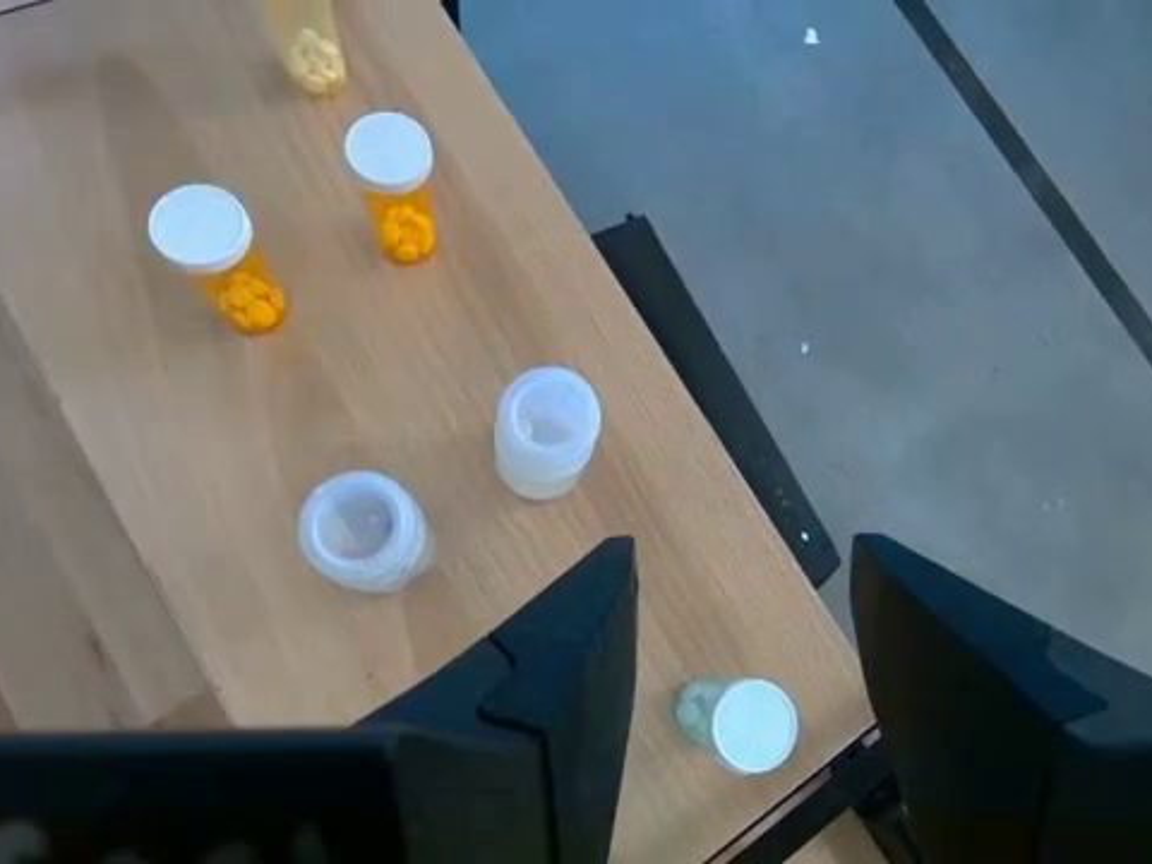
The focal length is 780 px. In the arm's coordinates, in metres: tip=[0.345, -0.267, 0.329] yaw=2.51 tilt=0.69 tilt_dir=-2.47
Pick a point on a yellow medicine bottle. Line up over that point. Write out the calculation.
Yellow medicine bottle: at (200, 224)
Spot straight below the gripper: (603, 633)
Error right in the picture ≈ -0.131 m
Error up in the picture ≈ 0.112 m
Picture right, in the arm's axes = (cos(yaw), sin(yaw)) = (cos(2.51), sin(2.51)) = (-0.807, 0.590)
Picture up, in the arm's axes = (-sin(yaw), cos(yaw)) = (-0.590, -0.807)
Move = error right × picture right + error up × picture up = -0.131 × (-0.807, 0.590) + 0.112 × (-0.590, -0.807) = (0.040, -0.168) m
Target = tip + move = (0.345, -0.267) + (0.040, -0.168) = (0.385, -0.435) m
Length of the move = √(0.040² + (-0.168)²) = 0.173 m
Lined up already (within 0.02 m)? 0.173 ≥ 0.02, so no
